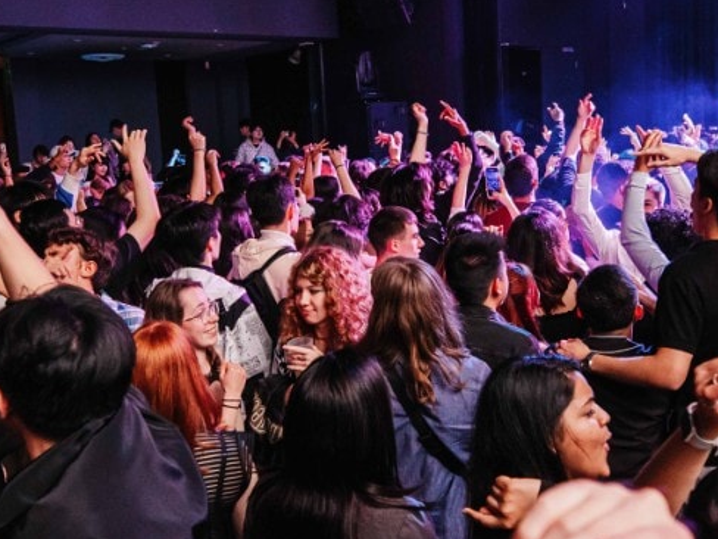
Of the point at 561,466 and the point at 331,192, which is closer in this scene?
the point at 561,466

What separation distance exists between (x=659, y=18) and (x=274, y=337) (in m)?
11.3

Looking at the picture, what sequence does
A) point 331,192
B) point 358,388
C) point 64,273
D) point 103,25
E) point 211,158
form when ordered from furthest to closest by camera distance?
point 103,25 > point 211,158 > point 331,192 > point 64,273 > point 358,388

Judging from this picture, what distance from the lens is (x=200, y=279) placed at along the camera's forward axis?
2.97 metres

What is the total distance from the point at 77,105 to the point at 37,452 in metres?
13.1

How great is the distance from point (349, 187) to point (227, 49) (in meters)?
8.30

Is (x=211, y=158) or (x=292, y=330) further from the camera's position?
(x=211, y=158)

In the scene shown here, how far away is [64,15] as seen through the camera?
9728 mm

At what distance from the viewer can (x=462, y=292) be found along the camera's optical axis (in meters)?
2.74

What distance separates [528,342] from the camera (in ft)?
8.52

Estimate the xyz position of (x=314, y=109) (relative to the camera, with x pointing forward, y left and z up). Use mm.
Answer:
(12937, 699, 2478)

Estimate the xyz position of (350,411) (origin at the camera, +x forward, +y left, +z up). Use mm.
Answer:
(1649, 17, -274)

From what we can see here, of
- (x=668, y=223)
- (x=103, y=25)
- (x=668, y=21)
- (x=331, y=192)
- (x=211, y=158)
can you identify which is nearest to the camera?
(x=668, y=223)

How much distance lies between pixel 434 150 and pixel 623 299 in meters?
9.45

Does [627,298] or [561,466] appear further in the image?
[627,298]

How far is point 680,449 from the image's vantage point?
5.45 feet

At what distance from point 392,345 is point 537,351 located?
0.58 metres

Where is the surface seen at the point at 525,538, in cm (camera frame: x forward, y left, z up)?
(58, -11, -18)

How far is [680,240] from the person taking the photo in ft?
11.9

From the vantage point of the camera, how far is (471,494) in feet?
6.82

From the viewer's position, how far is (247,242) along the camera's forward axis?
3.56 metres

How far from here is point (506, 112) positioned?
11264 mm

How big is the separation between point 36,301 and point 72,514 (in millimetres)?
376
